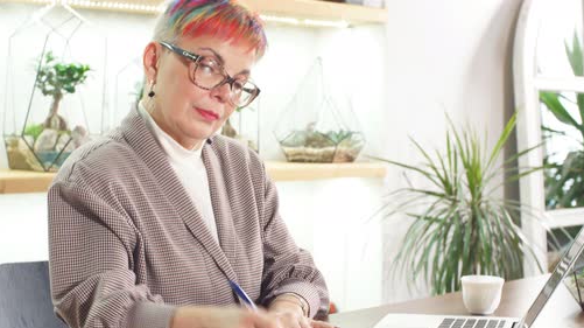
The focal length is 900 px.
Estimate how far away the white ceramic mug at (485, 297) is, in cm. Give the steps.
Endpoints: (460, 282), (504, 282)
Real span ≈ 9.9 cm
Span in the image = 504 - 460 = 44 px
Distance = focal length * real span / span in the image = 900 * 9.9 / 44 = 202.5 cm
